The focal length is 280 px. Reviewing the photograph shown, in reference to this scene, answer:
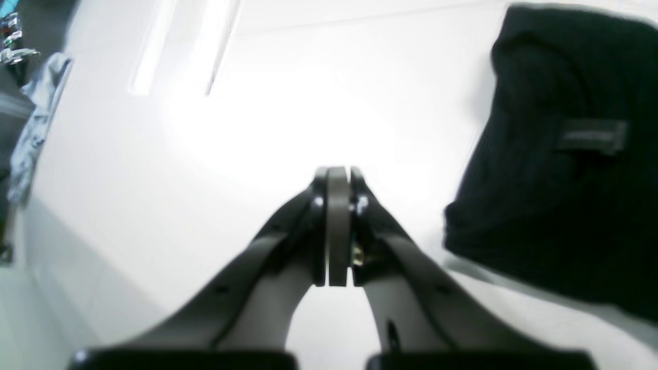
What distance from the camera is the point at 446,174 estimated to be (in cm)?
25.2

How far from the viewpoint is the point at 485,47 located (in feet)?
0.830

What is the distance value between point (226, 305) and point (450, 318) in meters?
0.045

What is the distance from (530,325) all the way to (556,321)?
0.054 ft

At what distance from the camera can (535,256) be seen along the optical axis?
0.625 feet

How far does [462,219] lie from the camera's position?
0.698 ft

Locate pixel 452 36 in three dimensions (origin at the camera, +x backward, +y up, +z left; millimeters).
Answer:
(-270, 147, -114)

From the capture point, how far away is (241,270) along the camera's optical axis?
6.8 centimetres

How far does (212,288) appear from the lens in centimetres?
6.2

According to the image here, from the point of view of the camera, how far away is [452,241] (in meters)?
0.214

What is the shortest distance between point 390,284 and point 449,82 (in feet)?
0.809

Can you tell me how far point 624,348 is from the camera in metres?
0.175

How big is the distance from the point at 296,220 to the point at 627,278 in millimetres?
214

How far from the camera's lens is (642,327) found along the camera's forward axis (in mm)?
173

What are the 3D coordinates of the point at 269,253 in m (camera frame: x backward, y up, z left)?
(-0.074, -0.017, 0.017)

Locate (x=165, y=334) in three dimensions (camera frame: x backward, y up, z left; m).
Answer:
(-0.050, -0.027, 0.031)

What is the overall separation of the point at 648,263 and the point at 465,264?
0.352ft

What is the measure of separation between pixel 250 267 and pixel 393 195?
0.219 meters
